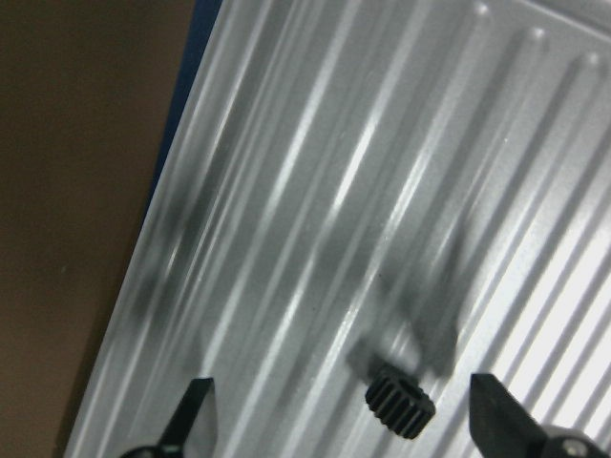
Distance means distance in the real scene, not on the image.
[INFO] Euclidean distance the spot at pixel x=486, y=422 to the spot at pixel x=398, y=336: 4 centimetres.
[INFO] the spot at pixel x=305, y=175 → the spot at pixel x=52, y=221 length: 9 centimetres.
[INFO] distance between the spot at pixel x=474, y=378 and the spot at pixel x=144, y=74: 15 centimetres.
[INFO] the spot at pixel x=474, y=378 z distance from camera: 14 centimetres.
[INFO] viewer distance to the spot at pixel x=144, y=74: 15 centimetres.
